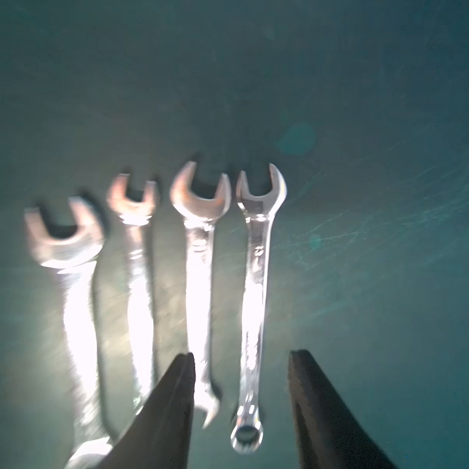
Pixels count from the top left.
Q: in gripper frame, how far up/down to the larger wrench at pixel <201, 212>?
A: Move 3.6 cm up.
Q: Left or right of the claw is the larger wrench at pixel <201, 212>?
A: Hmm, left.
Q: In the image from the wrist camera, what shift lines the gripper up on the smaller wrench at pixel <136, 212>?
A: Shift 5.4 cm left and 3.7 cm up.
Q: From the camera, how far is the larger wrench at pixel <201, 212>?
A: Approximately 13.3 cm.
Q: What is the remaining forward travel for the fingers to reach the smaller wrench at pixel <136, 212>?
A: Looks like 5.8 cm.
